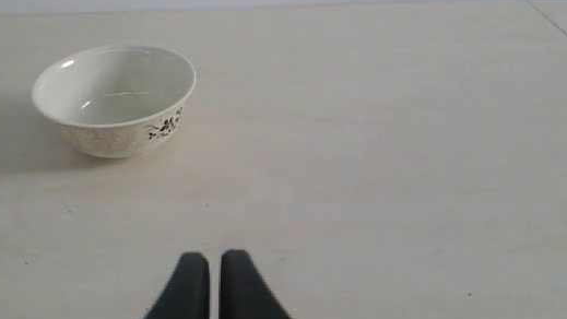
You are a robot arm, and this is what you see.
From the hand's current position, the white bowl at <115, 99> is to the left.
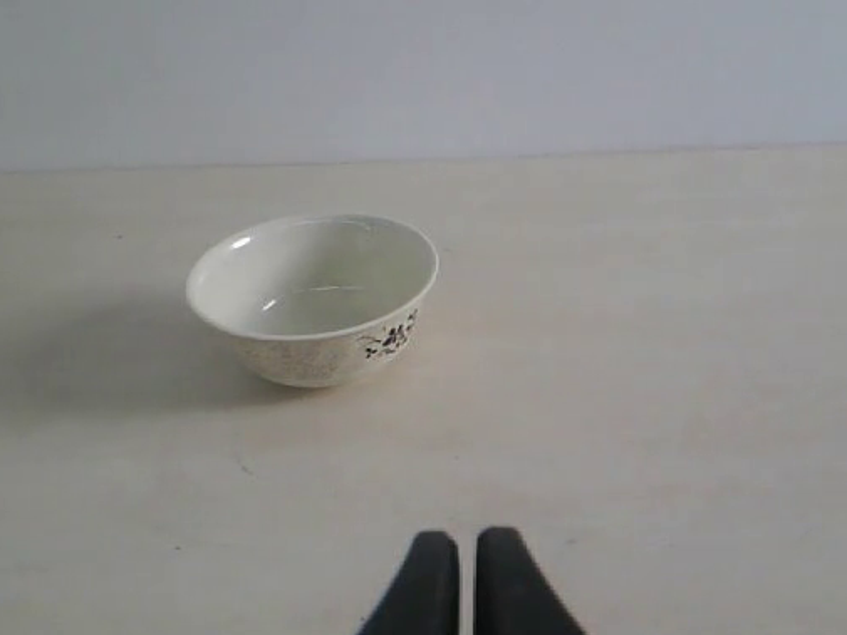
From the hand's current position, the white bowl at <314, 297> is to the left.
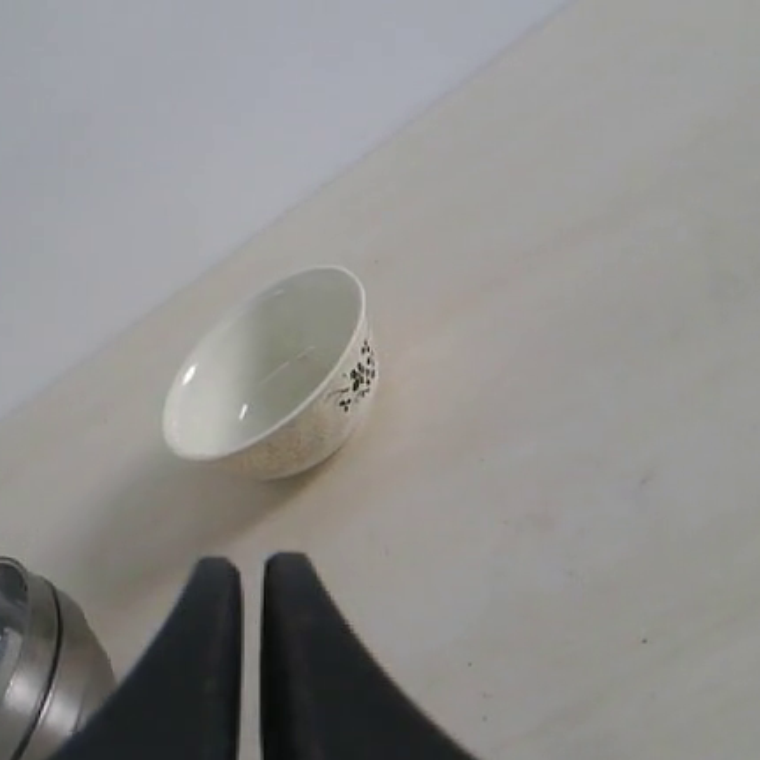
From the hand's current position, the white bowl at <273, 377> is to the right.
